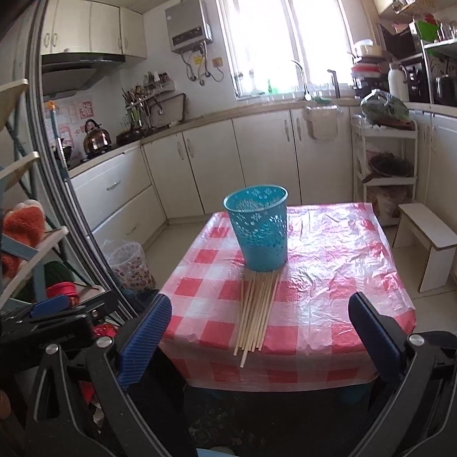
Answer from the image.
How wide is the blue basket near (266, 221) from the gripper's point of view? Tell me briefly.
=> Side to side, the width of the blue basket near (266, 221) is about 105mm.
depth from camera for the white rack near (362, 130)
Tell me briefly.
=> From the lens, the white rack near (362, 130) is about 921mm away.
Give me the longest visible dimension of the blue basket near (266, 221). Tell me briefly.
=> At full length, the blue basket near (266, 221) measures close to 192mm.
